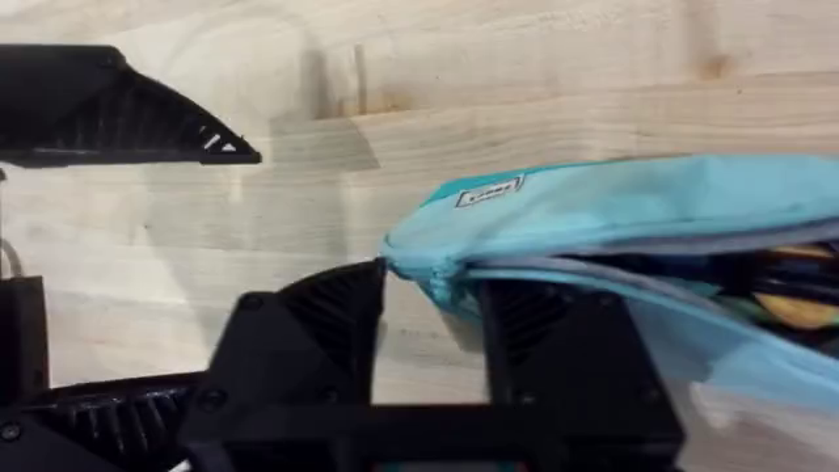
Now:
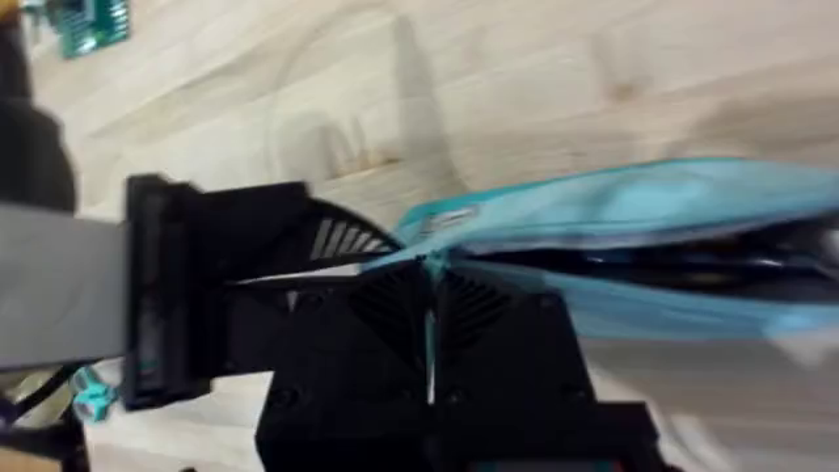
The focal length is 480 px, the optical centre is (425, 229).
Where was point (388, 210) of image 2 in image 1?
[391, 168]
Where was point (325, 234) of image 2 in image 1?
moved
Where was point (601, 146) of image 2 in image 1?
[674, 126]
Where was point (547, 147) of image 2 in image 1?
[605, 118]
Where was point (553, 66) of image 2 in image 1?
[631, 20]
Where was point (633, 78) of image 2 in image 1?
[732, 49]
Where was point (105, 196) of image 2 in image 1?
hidden
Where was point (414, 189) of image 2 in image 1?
[423, 146]
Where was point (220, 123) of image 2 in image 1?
[178, 30]
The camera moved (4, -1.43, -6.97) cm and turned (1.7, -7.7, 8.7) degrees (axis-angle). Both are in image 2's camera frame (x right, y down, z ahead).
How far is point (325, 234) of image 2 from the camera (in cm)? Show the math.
In image 1: it moved, so can't triangulate
Estimated depth ≈ 23.5 cm
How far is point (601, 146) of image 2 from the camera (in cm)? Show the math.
In image 1: (674, 126)
Lens distortion: small
Corrected for the turn = (674, 126) rotated by (-1.7, 7.7, -8.7) degrees = (740, 89)
Shift in x = 740 - 601 = 139 px
Pixels from centre = 740 - 425 = 315 px
Depth = (focal length × move right - pixels from centre × move ahead) / shift = (480 × 4 - 315 × (-6.97)) / 139 = (1920 - (-2195.55)) / 139 = 4115.55 / 139 = 29.6 cm
